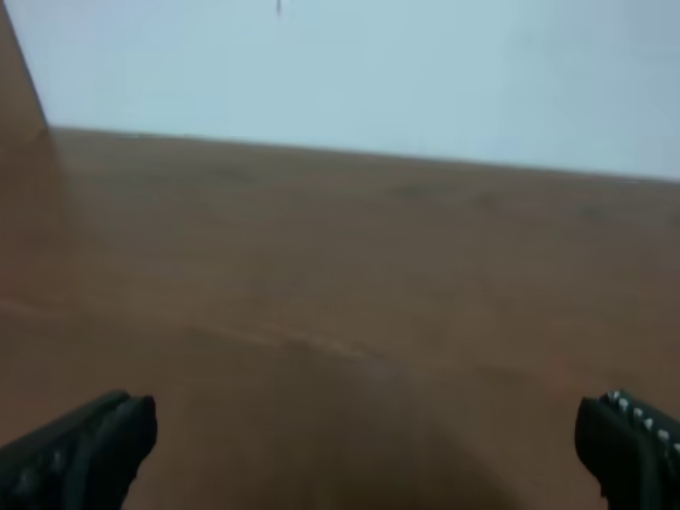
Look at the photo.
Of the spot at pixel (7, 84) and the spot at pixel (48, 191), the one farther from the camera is the spot at pixel (7, 84).
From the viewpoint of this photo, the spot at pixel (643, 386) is 0.290 meters away.
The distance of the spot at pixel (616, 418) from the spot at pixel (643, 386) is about 0.259 meters.
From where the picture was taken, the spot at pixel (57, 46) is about 0.614 meters away.
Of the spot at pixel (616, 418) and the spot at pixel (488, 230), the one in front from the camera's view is the spot at pixel (616, 418).
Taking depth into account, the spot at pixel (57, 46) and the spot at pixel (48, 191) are 0.228 meters apart.
